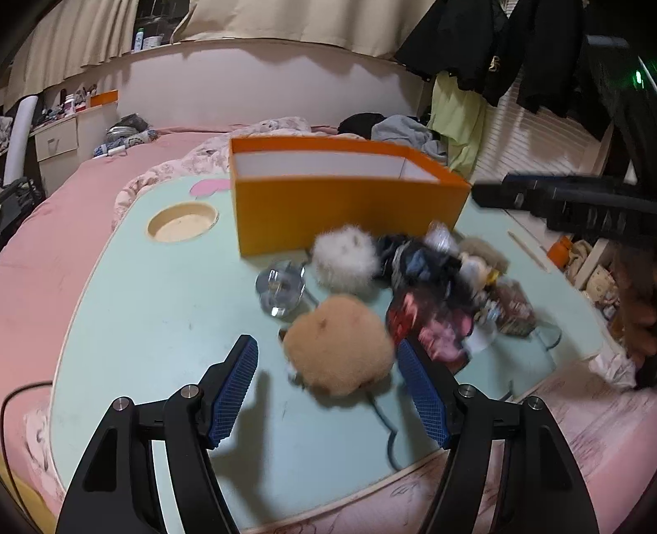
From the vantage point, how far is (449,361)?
10.9 cm

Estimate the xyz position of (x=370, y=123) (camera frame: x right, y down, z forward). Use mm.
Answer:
(230, -780, 1218)

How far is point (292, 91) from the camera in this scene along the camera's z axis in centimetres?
116.9

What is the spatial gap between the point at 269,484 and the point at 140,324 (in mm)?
125

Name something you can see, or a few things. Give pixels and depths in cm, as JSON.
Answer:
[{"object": "tan plush ball", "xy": [338, 347], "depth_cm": 11.7}]

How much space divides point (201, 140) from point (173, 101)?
418 mm

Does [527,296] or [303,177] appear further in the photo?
[527,296]

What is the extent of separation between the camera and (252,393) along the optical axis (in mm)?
118

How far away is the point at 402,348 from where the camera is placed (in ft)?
0.352

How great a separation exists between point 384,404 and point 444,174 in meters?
0.267

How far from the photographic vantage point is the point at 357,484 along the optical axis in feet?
0.289

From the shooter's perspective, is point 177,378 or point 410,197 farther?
point 410,197

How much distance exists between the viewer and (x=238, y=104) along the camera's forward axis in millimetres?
1153

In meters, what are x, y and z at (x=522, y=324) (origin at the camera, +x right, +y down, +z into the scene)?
(0.163, 0.046, 0.163)

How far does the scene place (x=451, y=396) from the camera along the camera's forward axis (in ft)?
0.229

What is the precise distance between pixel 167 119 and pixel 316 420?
1.640 m

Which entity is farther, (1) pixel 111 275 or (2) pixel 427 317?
(1) pixel 111 275

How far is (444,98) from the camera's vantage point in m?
0.924
